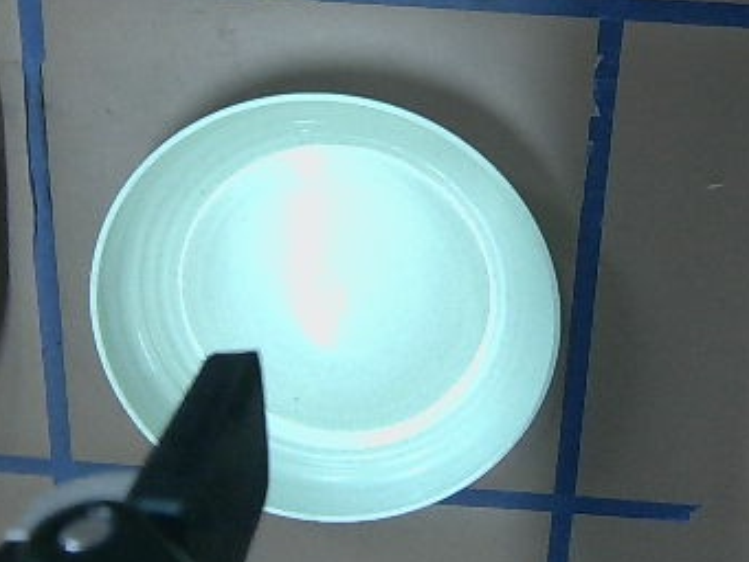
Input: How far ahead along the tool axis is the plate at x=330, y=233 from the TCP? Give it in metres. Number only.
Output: 0.269
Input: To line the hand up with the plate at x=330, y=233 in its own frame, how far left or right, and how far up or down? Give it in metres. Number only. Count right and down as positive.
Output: (-0.088, 0.062)
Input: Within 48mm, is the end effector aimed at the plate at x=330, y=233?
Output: No
